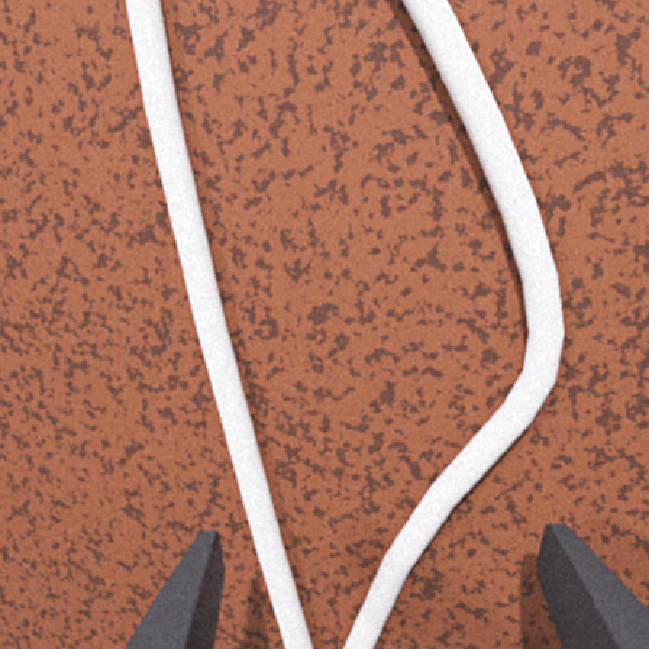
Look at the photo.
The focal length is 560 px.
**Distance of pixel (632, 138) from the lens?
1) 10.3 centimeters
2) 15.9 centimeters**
1

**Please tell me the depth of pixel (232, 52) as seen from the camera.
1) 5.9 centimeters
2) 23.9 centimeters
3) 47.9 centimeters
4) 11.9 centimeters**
4

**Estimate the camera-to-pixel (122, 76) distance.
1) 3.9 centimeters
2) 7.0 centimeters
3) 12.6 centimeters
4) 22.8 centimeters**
3

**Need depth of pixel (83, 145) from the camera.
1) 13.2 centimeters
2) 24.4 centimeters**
1

